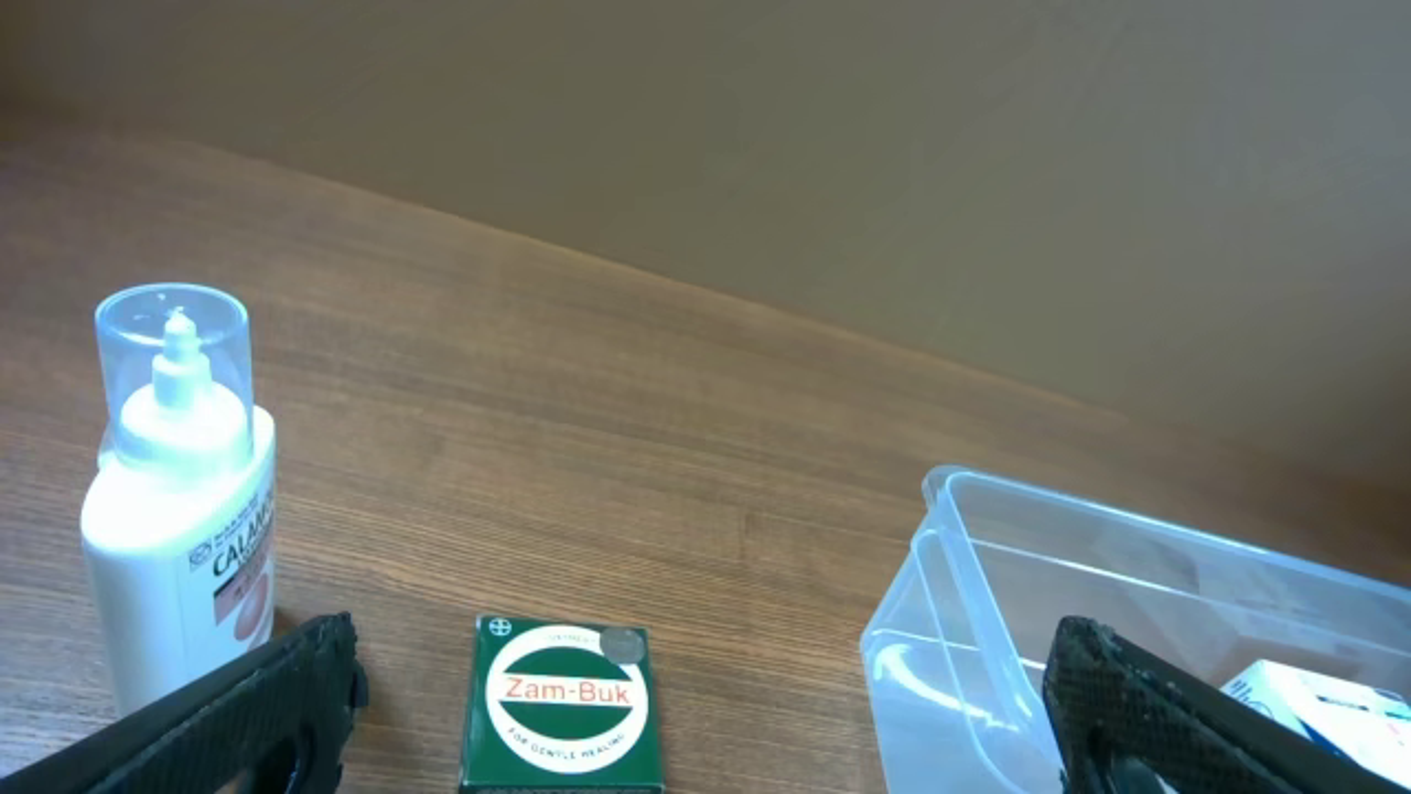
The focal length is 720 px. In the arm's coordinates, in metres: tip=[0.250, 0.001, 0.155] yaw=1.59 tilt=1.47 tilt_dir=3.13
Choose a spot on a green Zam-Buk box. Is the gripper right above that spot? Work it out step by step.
Green Zam-Buk box: at (561, 713)
Going straight down, the gripper lands: below the image
Offset right in the image: about -0.004 m
Offset up in the image: about 0.081 m
Image right, in the arm's axes = (cos(yaw), sin(yaw)) = (cos(1.59), sin(1.59)) = (-0.019, 1.000)
Image up, in the arm's axes = (-sin(yaw), cos(yaw)) = (-1.000, -0.019)
Move = offset right * image right + offset up * image up = -0.004 * (-0.019, 1.000) + 0.081 * (-1.000, -0.019) = (-0.081, -0.006) m
New position = tip + move = (0.250, 0.001) + (-0.081, -0.006) = (0.169, -0.005) m
Length of the move = sqrt((-0.081)^2 + (-0.006)^2) = 0.081 m
Lined up (within 0.02 m)? 0.081 >= 0.02, so no
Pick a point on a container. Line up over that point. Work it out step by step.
Container: at (1026, 559)
Going straight down, the gripper lands: below the image
Offset right in the image: about 0.182 m
Offset up in the image: about 0.170 m
Image right, in the arm's axes = (cos(yaw), sin(yaw)) = (cos(1.59), sin(1.59)) = (-0.019, 1.000)
Image up, in the arm's axes = (-sin(yaw), cos(yaw)) = (-1.000, -0.019)
Move = offset right * image right + offset up * image up = 0.182 * (-0.019, 1.000) + 0.170 * (-1.000, -0.019) = (-0.173, 0.179) m
New position = tip + move = (0.250, 0.001) + (-0.173, 0.179) = (0.077, 0.180) m
Length of the move = sqrt((-0.173)^2 + 0.179^2) = 0.249 m
Lined up to begin with (within 0.02 m)? 0.249 >= 0.02, so no
